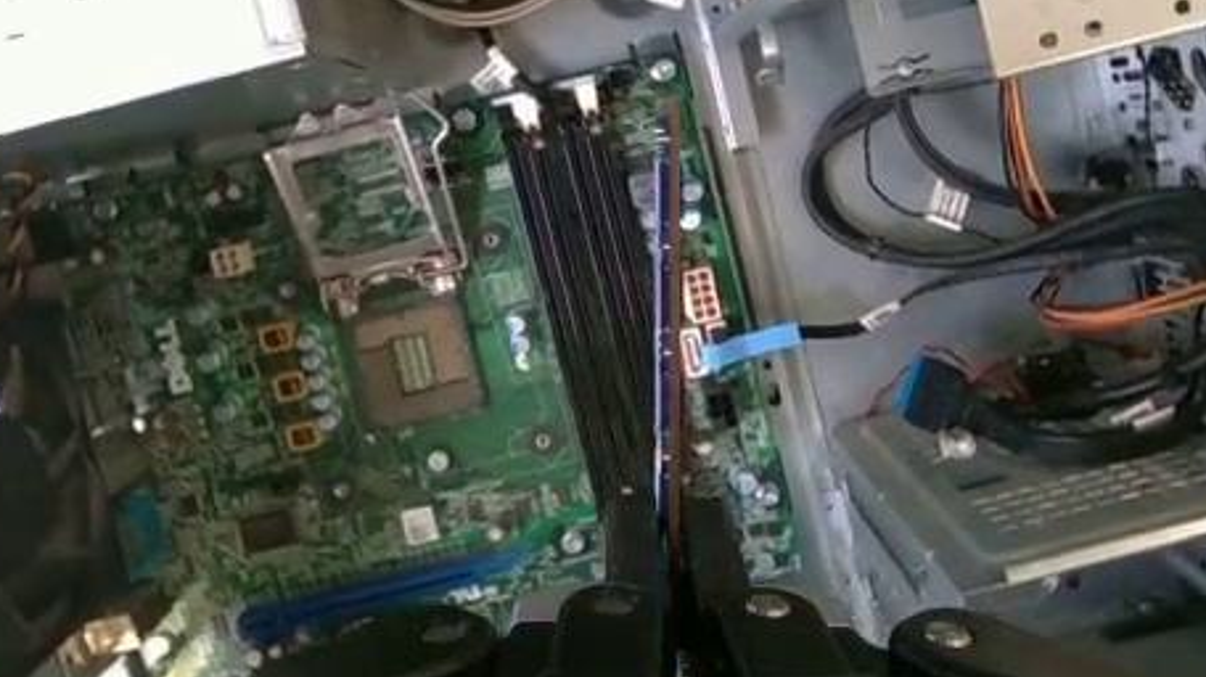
1. Can the hand, opened 80 mm, get around the processor chip at <416, 358>? Return JSON.
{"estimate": true}
2. What's the depth to the processor chip at <416, 358>? Give it in mm. A rough figure will do. Return JSON.
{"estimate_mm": 374}
